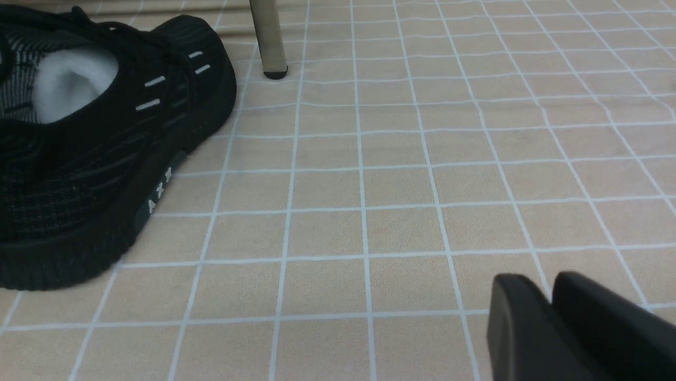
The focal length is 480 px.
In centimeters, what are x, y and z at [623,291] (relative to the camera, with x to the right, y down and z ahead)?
(15.0, 5.0, 26.3)

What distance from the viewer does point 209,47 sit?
38.6cm

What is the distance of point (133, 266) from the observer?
0.924ft

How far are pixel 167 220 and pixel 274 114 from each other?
5.09 inches

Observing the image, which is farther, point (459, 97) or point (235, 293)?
point (459, 97)

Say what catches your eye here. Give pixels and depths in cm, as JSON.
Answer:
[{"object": "shelf leg", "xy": [269, 37], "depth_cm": 40.2}]

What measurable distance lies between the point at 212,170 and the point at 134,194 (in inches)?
2.57

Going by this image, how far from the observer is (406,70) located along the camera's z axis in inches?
17.10

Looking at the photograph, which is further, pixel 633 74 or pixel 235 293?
pixel 633 74

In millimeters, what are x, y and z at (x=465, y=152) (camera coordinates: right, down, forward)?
(85, -34, 350)

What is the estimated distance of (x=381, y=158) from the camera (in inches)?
13.68

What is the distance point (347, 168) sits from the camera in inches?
13.44

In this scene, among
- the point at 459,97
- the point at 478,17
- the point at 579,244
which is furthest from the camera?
the point at 478,17

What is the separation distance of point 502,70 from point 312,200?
9.04 inches

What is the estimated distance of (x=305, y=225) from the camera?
0.30 meters

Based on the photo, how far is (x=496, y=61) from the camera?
44.3 centimetres

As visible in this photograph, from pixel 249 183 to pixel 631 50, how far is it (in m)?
0.38

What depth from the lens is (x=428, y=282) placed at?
0.27 meters
